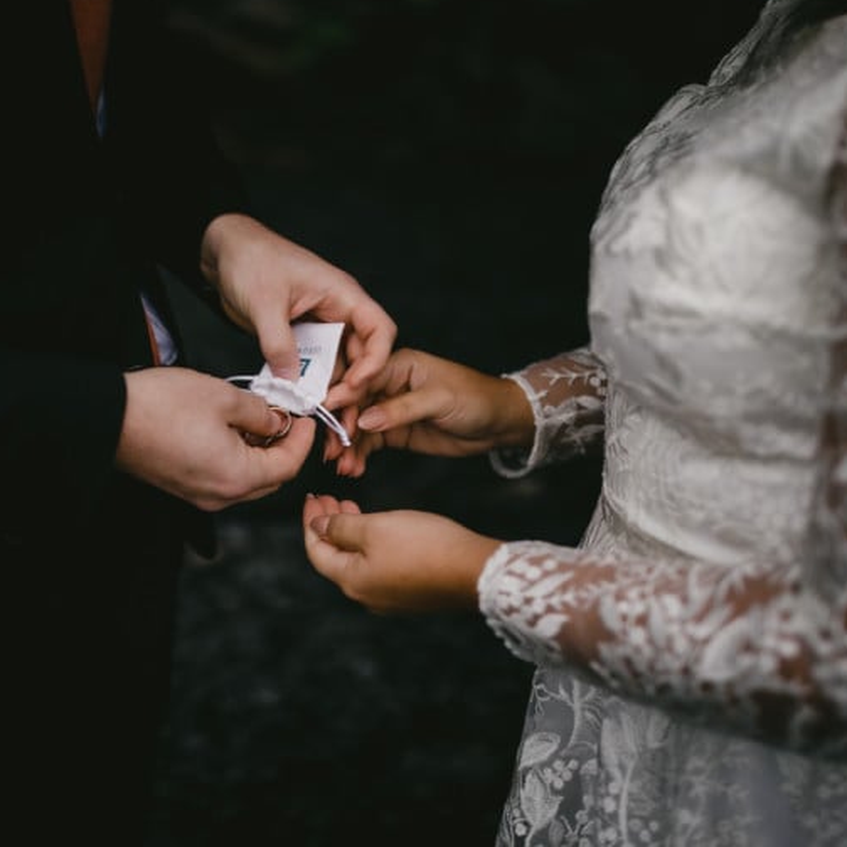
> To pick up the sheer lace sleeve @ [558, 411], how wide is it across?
about 10.4cm
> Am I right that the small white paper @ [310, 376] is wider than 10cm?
nope
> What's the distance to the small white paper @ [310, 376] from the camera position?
about 79.1cm
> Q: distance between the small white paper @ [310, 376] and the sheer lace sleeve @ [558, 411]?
about 19.8cm
